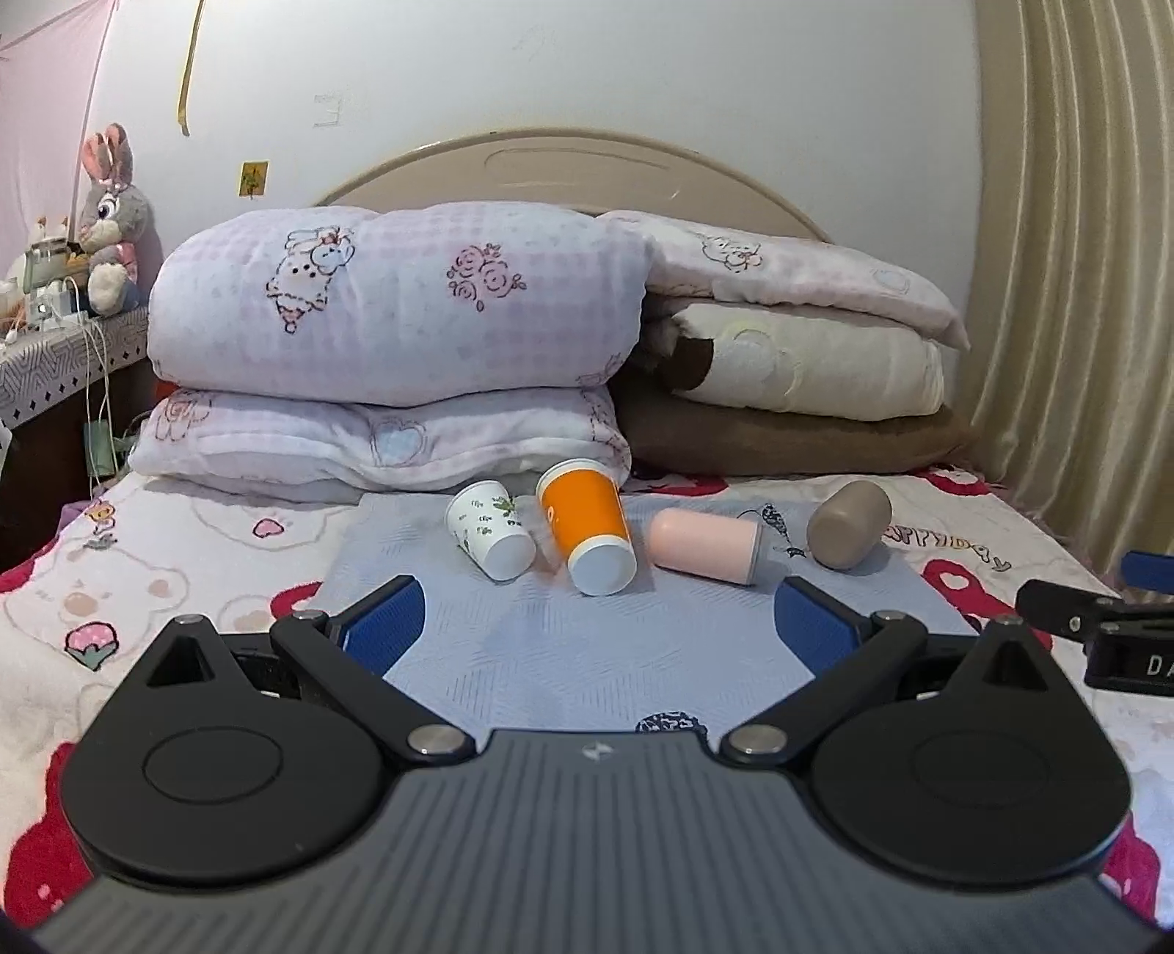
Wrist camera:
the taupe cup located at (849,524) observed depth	51.6 cm.
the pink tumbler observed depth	50.3 cm.
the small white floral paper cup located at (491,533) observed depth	47.9 cm.
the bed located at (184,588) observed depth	41.5 cm.
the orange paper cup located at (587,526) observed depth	48.9 cm.
